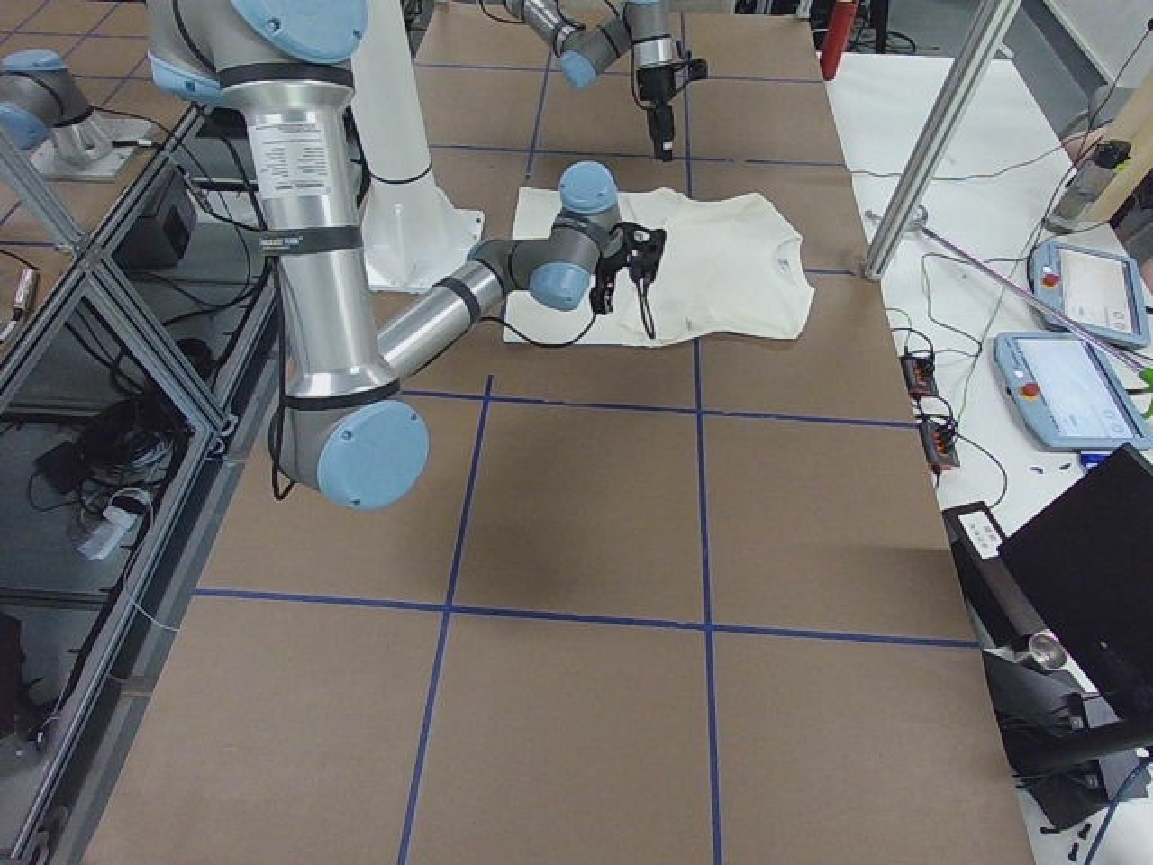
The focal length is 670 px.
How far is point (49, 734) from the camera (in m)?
1.57
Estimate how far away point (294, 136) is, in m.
0.59
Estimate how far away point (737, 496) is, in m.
1.14
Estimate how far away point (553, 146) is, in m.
1.72
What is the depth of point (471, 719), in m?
0.93
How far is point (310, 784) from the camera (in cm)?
88.6
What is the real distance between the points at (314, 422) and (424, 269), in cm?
84.1
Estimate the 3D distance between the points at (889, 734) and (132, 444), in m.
2.07
